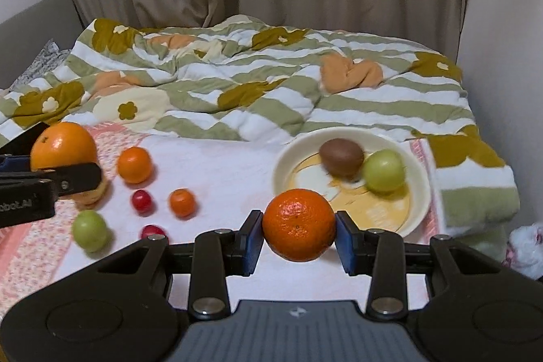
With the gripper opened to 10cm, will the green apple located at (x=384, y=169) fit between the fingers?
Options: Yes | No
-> Yes
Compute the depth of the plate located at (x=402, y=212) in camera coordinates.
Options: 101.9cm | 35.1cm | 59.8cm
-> 35.1cm
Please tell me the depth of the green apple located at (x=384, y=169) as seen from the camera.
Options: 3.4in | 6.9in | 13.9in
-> 13.9in
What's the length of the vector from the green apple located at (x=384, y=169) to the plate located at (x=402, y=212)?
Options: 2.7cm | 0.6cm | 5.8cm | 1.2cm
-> 5.8cm
